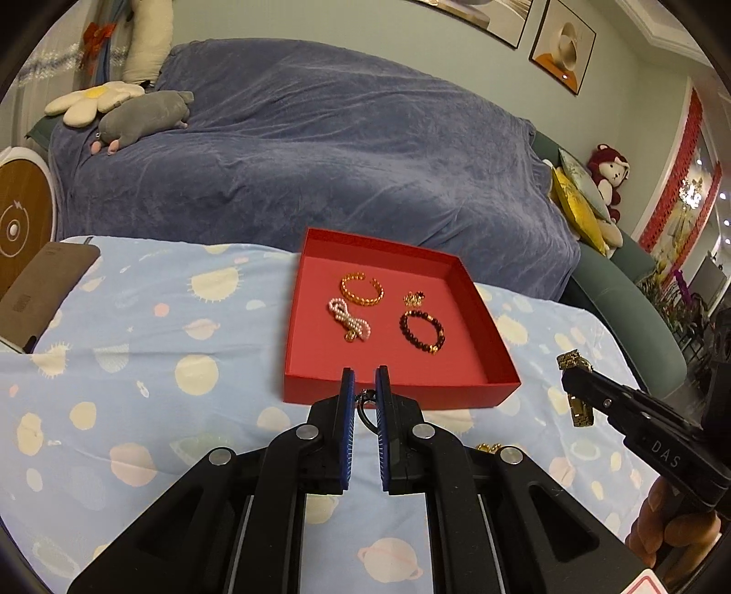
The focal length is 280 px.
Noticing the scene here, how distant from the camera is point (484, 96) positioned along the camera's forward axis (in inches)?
46.84

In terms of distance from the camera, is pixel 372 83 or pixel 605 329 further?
pixel 372 83

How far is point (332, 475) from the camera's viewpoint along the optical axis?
0.198 feet

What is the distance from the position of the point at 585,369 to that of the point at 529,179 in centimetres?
145.4

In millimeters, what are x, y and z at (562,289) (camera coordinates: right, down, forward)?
(879, -82, 1058)

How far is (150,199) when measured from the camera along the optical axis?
62.5 cm

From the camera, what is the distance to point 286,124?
2.966 ft

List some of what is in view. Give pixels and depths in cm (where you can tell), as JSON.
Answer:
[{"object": "small ring", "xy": [366, 409]}, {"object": "red tray", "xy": [411, 372], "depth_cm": 30.5}, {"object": "brown notebook", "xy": [40, 288]}, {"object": "gold bangle", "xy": [361, 289]}, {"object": "dark bead bracelet", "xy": [423, 330]}, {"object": "pearl bow", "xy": [349, 320], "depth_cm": 32.0}]

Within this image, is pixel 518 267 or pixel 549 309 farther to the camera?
pixel 518 267

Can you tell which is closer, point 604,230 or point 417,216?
point 417,216

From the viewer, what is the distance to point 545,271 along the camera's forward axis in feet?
3.290

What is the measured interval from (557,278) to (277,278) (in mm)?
1166

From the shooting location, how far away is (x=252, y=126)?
88.6 cm

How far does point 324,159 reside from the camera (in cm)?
78.8

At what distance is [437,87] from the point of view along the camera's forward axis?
41.64 inches

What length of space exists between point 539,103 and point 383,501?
2117 mm

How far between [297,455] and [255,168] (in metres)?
0.817

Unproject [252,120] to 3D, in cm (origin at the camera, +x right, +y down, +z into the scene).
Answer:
(-45.9, -75.0, 88.9)
